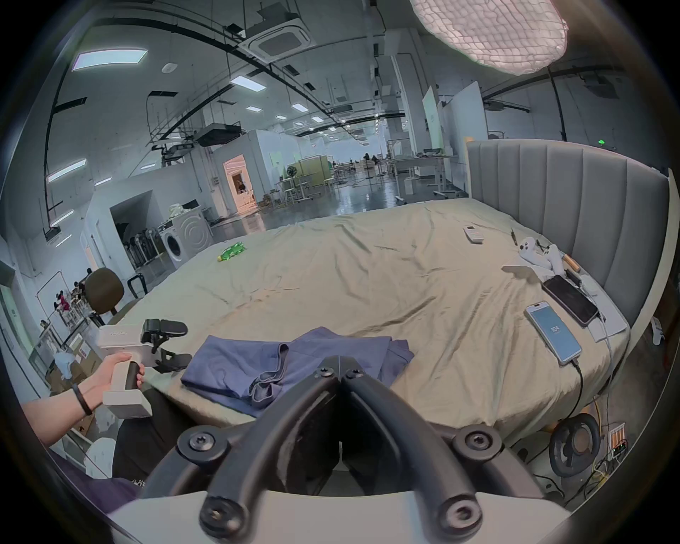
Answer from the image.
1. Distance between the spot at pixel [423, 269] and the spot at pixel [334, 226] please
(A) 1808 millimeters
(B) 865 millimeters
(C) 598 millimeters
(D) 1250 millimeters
C
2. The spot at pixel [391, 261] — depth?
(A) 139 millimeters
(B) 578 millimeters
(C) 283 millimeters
B
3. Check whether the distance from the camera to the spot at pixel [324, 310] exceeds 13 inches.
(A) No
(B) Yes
B
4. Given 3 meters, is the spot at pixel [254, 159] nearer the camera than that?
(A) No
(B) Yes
A
